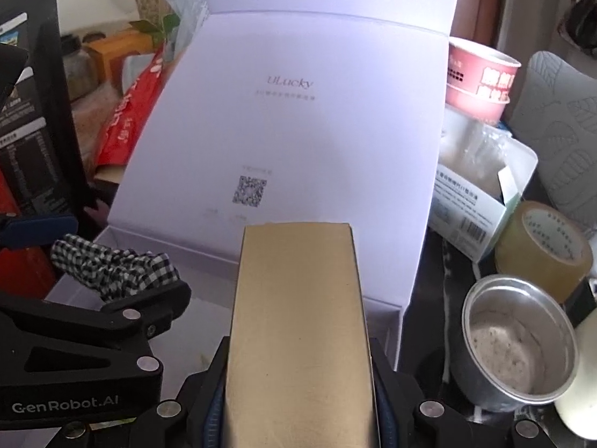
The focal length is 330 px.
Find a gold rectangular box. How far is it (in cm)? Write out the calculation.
Pixel: (300, 348)
Endpoints: (227, 357), (370, 357)
Size in the image = 370 - 227 = 143 px
Real size: about 4.4 cm
Depth = focal length * real size / size in the image = 330 * 4.4 / 143 = 10.2 cm
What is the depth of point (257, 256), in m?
0.12
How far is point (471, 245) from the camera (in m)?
0.28
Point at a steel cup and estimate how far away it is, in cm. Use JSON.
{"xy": [515, 340], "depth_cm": 21.9}
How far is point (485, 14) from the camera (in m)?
2.32
